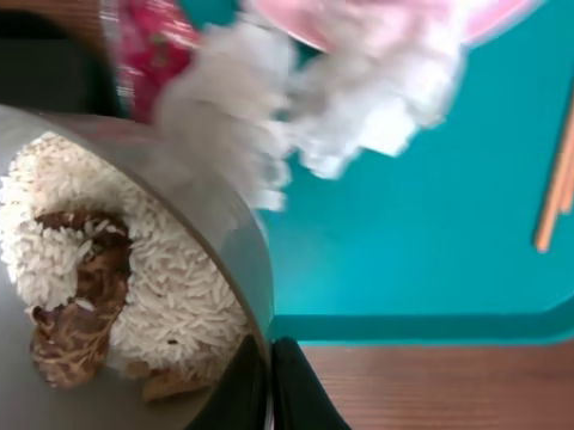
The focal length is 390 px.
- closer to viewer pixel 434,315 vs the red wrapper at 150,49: red wrapper at 150,49
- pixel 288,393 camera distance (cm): 6.5
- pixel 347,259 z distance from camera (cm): 25.1
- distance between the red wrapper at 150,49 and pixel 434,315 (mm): 238
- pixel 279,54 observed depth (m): 0.191
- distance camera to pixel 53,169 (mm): 116
